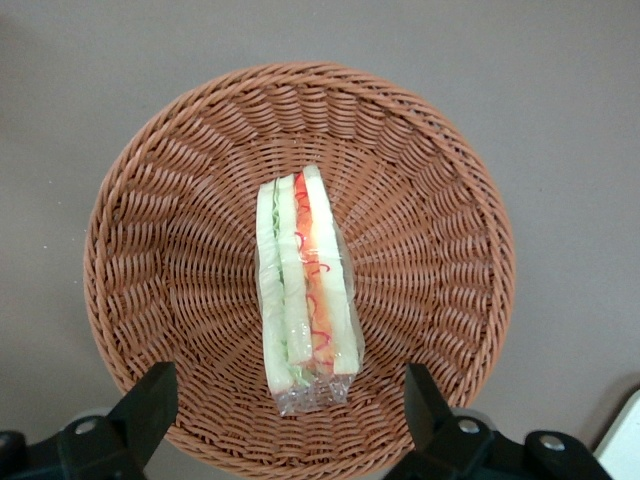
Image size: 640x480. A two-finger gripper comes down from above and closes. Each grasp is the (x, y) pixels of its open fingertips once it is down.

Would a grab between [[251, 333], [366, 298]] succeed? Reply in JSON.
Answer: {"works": true}

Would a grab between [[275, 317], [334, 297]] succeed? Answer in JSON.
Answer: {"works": false, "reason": "too_narrow"}

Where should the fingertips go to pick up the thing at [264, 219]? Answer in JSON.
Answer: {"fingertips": [[247, 334], [363, 279]]}

